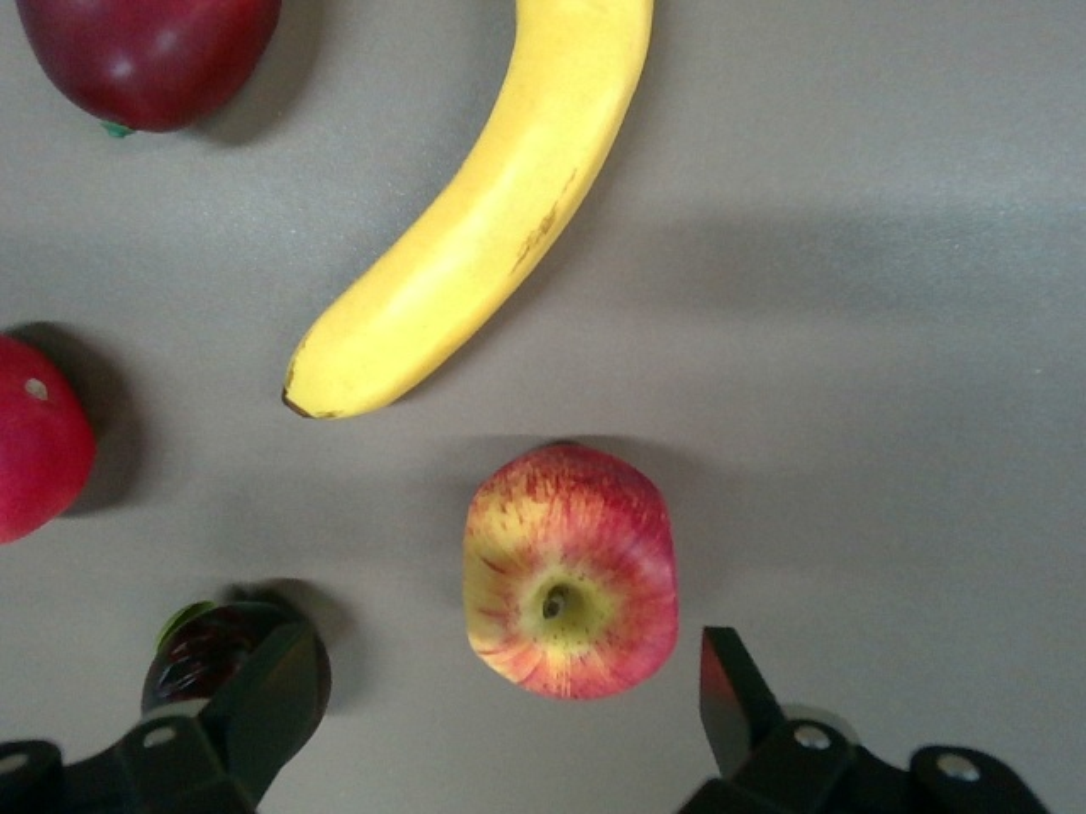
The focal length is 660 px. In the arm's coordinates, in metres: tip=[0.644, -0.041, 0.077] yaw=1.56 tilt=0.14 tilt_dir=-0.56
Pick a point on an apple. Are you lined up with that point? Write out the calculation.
Apple: pixel (567, 568)
Where the gripper would land: (515, 626)
Gap right in the image ≈ 0.014 m
Gap up in the image ≈ 0.017 m
Image right, in the arm's axes = (cos(yaw), sin(yaw)) = (cos(1.56), sin(1.56)) = (0.011, 1.000)
Image up, in the arm's axes = (-sin(yaw), cos(yaw)) = (-1.000, 0.011)
Move = gap right × image right + gap up × image up = 0.014 × (0.011, 1.000) + 0.017 × (-1.000, 0.011) = (-0.017, 0.014) m
Goal = tip + move = (0.644, -0.041) + (-0.017, 0.014) = (0.627, -0.027) m
Length of the move = √((-0.017)² + 0.014²) = 0.022 m
Lined up (within 0.02 m)? 0.022 ≥ 0.02, so no
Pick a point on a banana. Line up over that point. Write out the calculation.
Banana: pixel (492, 204)
Where the gripper would land: (515, 626)
Gap right in the image ≈ -0.006 m
Gap up in the image ≈ 0.114 m
Image right, in the arm's axes = (cos(yaw), sin(yaw)) = (cos(1.56), sin(1.56)) = (0.011, 1.000)
Image up, in the arm's axes = (-sin(yaw), cos(yaw)) = (-1.000, 0.011)
Move = gap right × image right + gap up × image up = -0.006 × (0.011, 1.000) + 0.114 × (-1.000, 0.011) = (-0.114, -0.005) m
Goal = tip + move = (0.644, -0.041) + (-0.114, -0.005) = (0.530, -0.046) m
Length of the move = √((-0.114)² + (-0.005)²) = 0.114 m
Lined up before moving (within 0.02 m)? 0.114 ≥ 0.02, so no
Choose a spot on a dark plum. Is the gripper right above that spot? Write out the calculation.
Dark plum: pixel (202, 650)
Where the gripper would land: (515, 626)
Gap right in the image ≈ -0.109 m
Gap up in the image ≈ -0.025 m
Image right, in the arm's axes = (cos(yaw), sin(yaw)) = (cos(1.56), sin(1.56)) = (0.011, 1.000)
Image up, in the arm's axes = (-sin(yaw), cos(yaw)) = (-1.000, 0.011)
Move = gap right × image right + gap up × image up = -0.109 × (0.011, 1.000) + (-0.025) × (-1.000, 0.011) = (0.024, -0.109) m
Goal = tip + move = (0.644, -0.041) + (0.024, -0.109) = (0.668, -0.150) m
Length of the move = √(0.024² + (-0.109)²) = 0.112 m
Lined up (within 0.02 m)? 0.112 ≥ 0.02, so no
